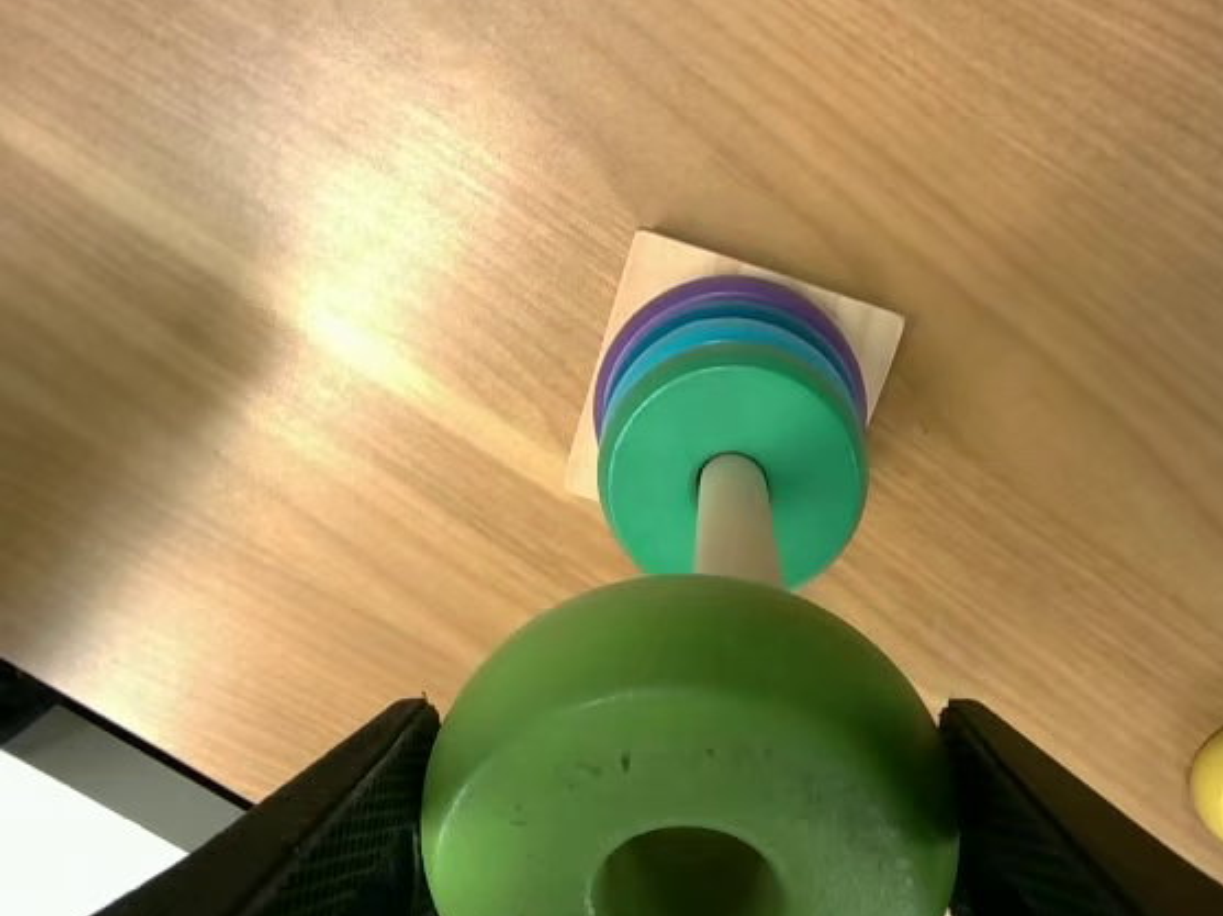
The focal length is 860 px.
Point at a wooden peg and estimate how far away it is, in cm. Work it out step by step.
Location: (736, 532)
Edges: (697, 521), (771, 521)
Span in the image = 771 - 697 = 74 px
Physical span ~ 1.3 cm
Depth = focal length * physical span / span in the image = 860 * 1.3 / 74 = 15.1 cm
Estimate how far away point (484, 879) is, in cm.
7.9
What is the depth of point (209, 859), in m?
0.061
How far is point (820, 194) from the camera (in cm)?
25.9
